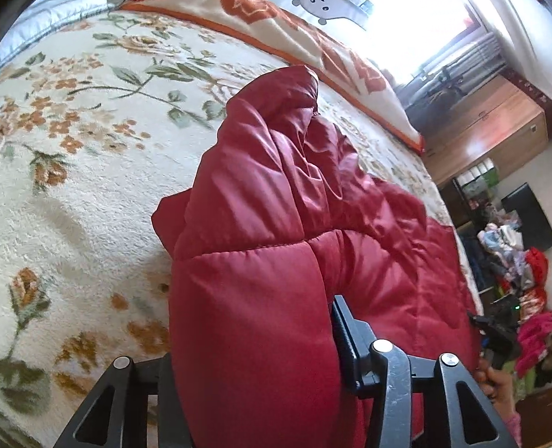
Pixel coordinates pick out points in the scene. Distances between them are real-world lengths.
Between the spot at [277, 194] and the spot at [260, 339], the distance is 60 mm.
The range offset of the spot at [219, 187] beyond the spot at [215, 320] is 28 mm.
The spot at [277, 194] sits 101 mm from the camera.
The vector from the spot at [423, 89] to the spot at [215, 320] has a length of 2705 mm.
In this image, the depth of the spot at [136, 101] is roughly 255 mm.
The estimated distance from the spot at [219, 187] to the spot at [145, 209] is 137 mm.
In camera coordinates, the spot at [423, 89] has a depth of 1793 mm.
